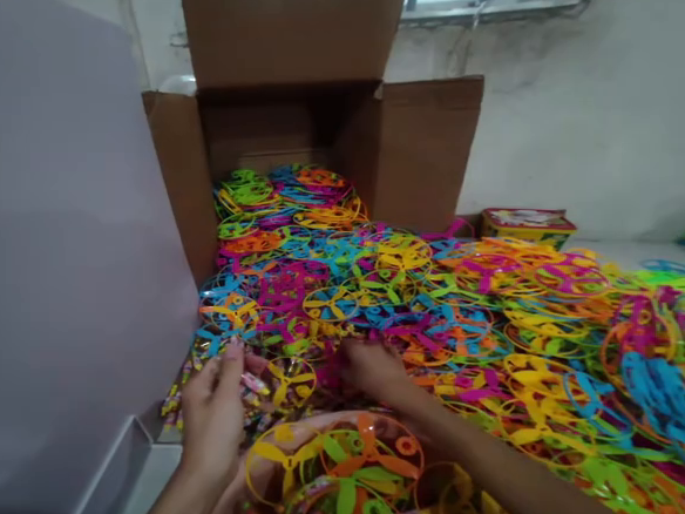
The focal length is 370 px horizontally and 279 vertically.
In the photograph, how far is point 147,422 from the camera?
420mm

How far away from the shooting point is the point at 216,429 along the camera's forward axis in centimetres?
26.3

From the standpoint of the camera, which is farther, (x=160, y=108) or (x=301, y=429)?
(x=160, y=108)

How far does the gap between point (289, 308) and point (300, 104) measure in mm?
690

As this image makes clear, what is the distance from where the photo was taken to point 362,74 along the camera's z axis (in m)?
0.681

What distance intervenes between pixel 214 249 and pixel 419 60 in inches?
31.44

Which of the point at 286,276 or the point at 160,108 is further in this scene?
the point at 286,276

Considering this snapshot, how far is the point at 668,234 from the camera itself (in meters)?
1.337

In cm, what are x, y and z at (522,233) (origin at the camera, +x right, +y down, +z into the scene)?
(46.2, -7.9, 111.3)

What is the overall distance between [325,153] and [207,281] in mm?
588

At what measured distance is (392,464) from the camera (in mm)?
352

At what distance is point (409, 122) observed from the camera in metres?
0.710

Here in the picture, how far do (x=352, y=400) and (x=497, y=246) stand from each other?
0.465m

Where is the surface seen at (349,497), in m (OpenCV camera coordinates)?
(0.005, 0.274, 0.309)

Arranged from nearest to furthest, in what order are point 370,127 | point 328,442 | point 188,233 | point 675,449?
point 328,442, point 675,449, point 188,233, point 370,127

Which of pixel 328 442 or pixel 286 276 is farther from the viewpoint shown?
pixel 286 276

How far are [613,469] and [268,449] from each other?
1.239 feet

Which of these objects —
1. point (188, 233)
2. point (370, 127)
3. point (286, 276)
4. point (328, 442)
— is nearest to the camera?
point (328, 442)

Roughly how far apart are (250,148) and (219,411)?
0.949 metres

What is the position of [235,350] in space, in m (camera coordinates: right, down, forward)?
(-0.098, 0.113, 0.319)

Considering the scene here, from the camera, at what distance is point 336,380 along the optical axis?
53.8 centimetres

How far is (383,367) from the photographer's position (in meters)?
0.428

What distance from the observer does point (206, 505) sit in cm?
24.0
